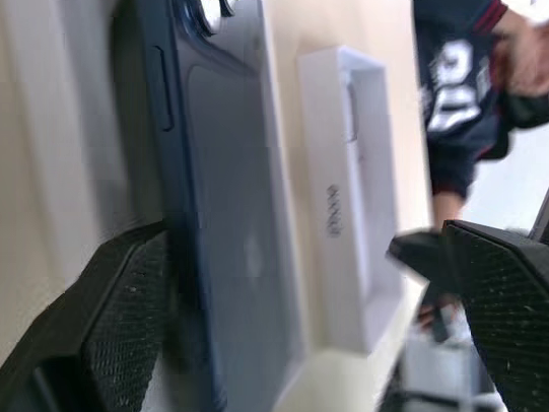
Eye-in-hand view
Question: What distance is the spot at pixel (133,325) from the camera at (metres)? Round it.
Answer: roughly 0.07 metres

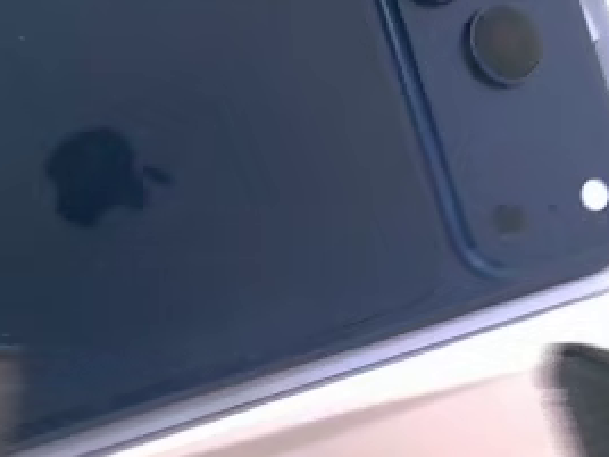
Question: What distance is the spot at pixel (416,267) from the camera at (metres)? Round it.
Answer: roughly 0.17 metres

